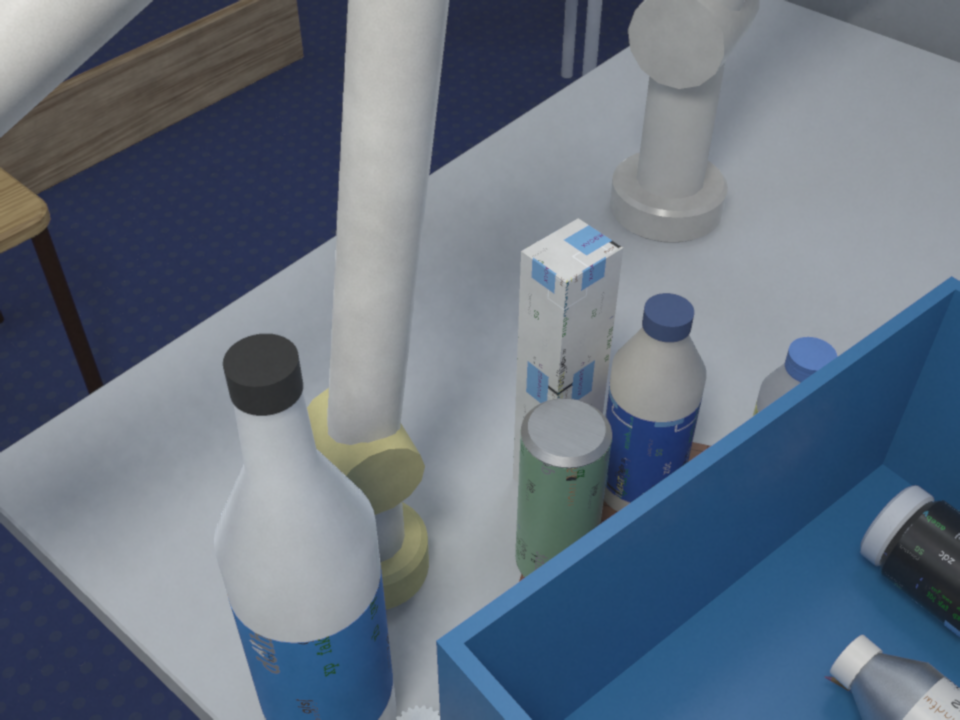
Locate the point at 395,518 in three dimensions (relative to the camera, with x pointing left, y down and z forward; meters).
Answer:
(0.052, 0.097, 0.660)

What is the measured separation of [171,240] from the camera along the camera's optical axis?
226.3 cm

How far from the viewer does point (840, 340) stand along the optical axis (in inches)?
34.25

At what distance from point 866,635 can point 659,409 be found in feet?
0.64

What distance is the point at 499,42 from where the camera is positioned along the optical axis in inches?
112.16

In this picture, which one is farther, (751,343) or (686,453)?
(751,343)

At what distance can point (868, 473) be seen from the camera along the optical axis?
30.10 inches

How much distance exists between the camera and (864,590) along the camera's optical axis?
2.298ft

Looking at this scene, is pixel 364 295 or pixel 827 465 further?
pixel 827 465

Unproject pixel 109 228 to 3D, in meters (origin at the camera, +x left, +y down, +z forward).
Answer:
(0.786, -0.279, 2.291)

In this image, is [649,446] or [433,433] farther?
[433,433]

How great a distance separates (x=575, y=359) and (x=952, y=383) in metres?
0.25

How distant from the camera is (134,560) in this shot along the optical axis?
2.362 feet

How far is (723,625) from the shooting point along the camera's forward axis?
2.238 ft

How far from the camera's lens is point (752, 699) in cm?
64.7

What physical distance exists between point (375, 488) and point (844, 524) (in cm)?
33.5

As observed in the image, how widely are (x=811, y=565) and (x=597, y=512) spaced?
164 millimetres
